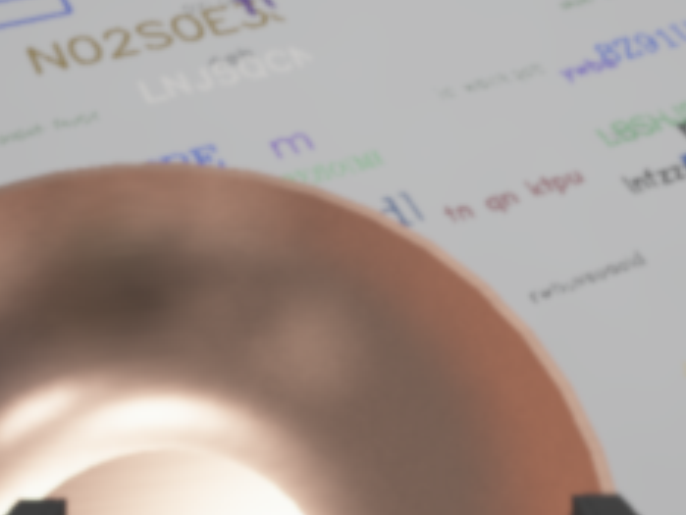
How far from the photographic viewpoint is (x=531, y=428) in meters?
0.252

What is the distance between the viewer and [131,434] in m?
0.278

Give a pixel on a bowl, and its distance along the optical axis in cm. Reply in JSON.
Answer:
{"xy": [210, 466], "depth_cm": 27.6}

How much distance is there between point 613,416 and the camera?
0.997 feet

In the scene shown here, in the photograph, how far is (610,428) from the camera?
0.301m

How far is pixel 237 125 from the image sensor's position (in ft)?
1.181

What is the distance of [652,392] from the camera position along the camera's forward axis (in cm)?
31.1

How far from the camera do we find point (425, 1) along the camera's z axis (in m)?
0.415
